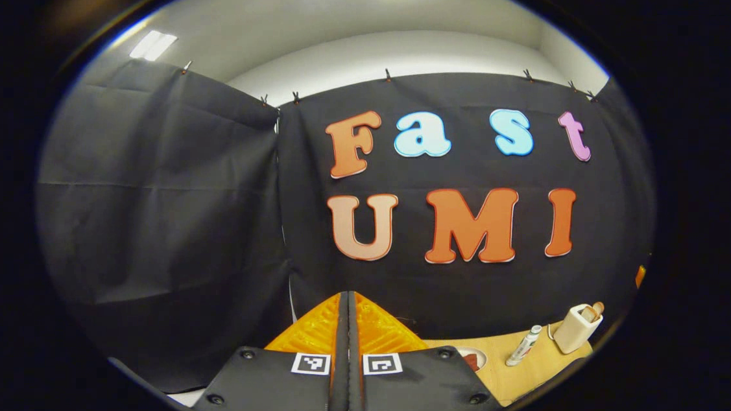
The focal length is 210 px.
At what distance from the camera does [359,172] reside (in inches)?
36.51

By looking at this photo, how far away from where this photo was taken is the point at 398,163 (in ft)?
2.798

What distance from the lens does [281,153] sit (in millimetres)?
1113

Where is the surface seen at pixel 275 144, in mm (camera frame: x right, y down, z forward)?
(-534, -426, 1115)

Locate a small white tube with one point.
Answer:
[523,346]

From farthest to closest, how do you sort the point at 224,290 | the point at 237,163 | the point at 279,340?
1. the point at 237,163
2. the point at 224,290
3. the point at 279,340

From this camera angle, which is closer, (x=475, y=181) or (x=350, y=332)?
(x=350, y=332)

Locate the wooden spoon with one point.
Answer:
(593, 310)

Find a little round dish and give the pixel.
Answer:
[472,357]

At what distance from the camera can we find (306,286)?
105.7 cm

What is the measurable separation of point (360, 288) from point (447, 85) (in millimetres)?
1192

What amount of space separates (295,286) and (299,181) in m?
0.688

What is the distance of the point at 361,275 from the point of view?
892 mm

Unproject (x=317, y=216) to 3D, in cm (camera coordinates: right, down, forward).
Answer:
(-24.7, 6.2, 104.5)

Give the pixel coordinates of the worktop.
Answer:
(527, 372)

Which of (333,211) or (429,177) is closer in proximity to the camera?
(429,177)

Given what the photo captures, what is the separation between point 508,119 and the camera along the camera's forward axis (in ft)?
2.203

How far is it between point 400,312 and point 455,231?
0.472 meters

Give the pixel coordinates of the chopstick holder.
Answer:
(575, 328)

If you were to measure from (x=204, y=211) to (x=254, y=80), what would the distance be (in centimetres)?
180.9

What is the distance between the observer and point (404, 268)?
0.809 metres

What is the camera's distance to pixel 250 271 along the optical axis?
2.657ft
